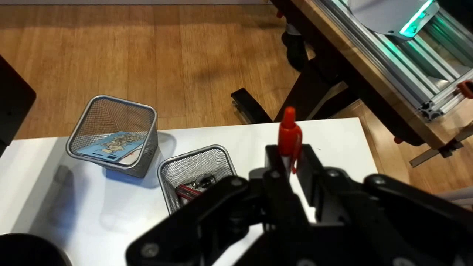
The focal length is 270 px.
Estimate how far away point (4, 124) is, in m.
0.323
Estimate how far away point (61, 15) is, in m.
1.467
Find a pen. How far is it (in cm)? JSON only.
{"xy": [289, 136], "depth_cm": 14.9}
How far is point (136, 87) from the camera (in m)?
1.326
